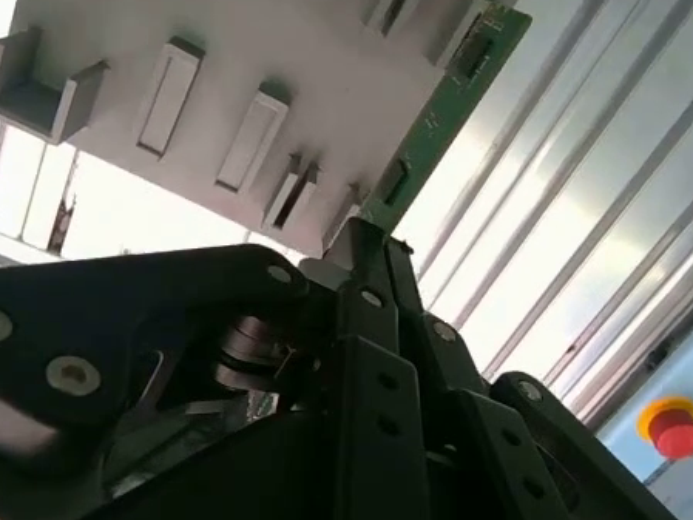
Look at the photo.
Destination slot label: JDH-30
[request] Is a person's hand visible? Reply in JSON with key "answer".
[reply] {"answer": "no"}
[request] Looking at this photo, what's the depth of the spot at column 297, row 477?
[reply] 7.8 cm.
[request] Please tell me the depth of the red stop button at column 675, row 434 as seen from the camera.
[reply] 35.8 cm.
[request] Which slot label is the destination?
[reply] The destination slot label is JDH-30.
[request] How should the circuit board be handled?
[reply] Hold it gently by its edges and avoid touching the chips.
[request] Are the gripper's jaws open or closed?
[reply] Closed on the board
